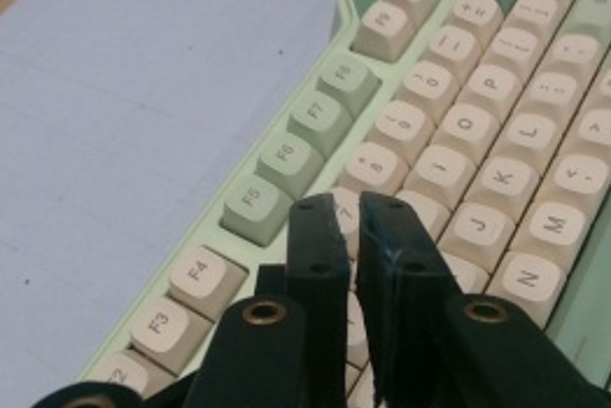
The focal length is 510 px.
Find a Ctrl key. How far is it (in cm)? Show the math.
Pixel: (169, 329)
Edges: (140, 313), (195, 349)
Apparent size = √((195 - 140)² + (349 - 313)²) = 66 px
True size ≈ 1.9 cm
Distance = focal length × true size / apparent size = 510 × 1.9 / 66 = 14.7 cm
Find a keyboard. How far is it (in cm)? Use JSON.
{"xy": [546, 113], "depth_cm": 16.1}
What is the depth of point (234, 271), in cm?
15.3
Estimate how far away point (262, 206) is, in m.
0.16
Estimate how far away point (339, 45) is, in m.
0.19
